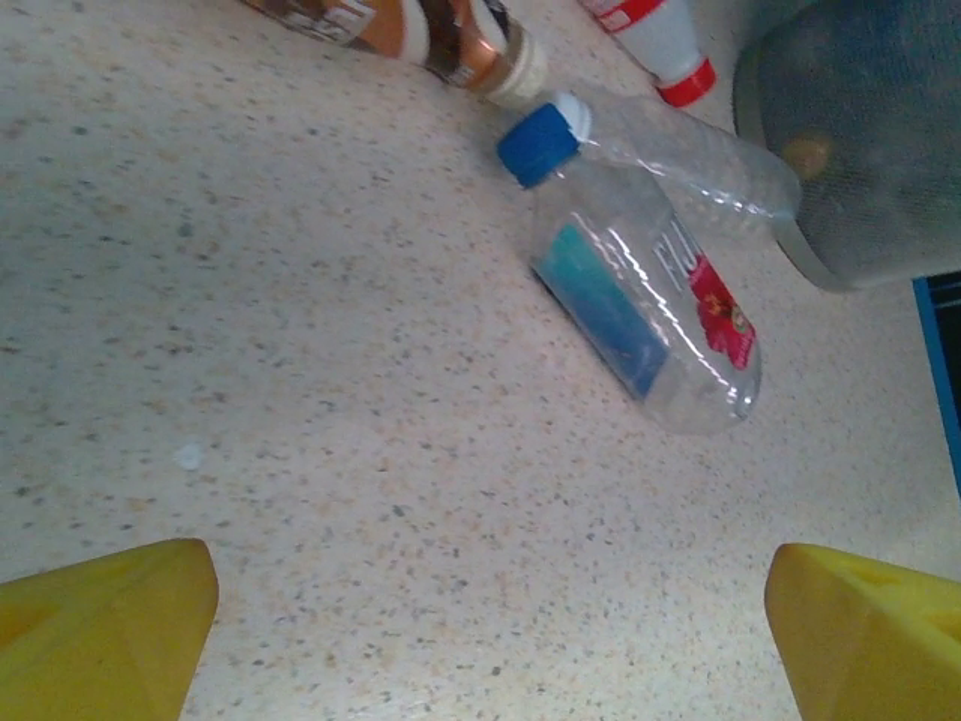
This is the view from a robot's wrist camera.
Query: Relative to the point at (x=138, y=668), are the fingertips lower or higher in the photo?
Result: higher
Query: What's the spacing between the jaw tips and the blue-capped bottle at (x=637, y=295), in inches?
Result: about 6.8 in
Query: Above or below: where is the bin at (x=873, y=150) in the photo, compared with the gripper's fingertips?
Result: above
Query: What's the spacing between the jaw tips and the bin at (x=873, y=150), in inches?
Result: about 14.9 in
